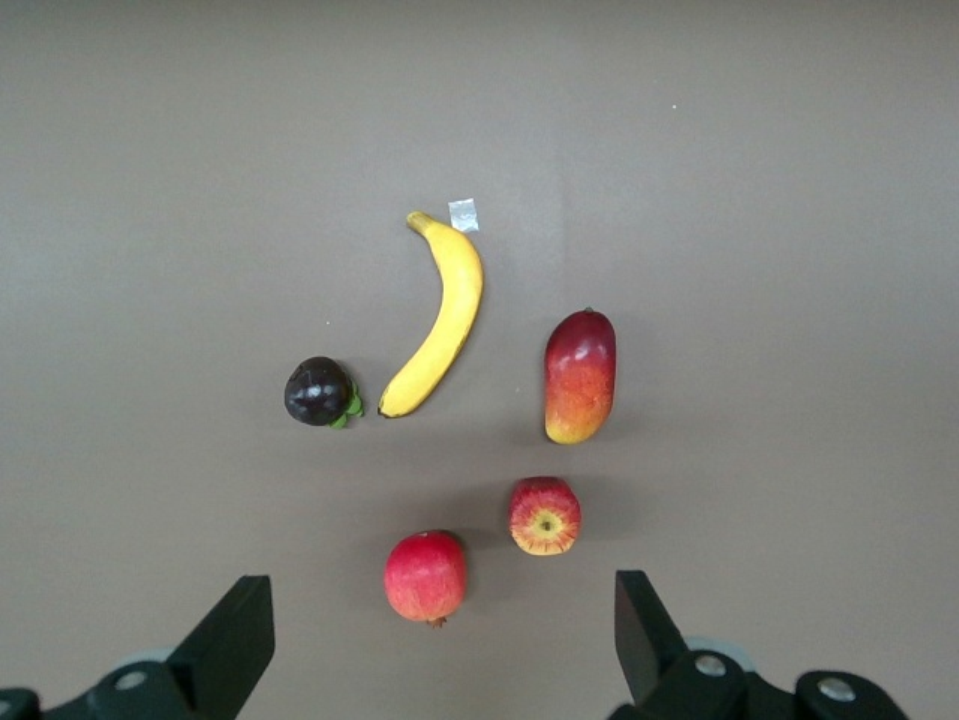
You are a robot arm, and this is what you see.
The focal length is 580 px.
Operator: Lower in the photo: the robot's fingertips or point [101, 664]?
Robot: point [101, 664]
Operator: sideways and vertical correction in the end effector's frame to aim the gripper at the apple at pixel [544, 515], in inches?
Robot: right 2.5 in and down 3.8 in
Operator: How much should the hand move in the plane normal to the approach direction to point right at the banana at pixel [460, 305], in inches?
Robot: left 0.4 in and up 3.4 in
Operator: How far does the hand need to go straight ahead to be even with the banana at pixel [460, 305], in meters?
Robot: 0.362 m
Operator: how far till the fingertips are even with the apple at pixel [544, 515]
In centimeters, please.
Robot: 33.6 cm
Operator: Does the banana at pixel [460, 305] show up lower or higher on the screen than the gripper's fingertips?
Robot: higher
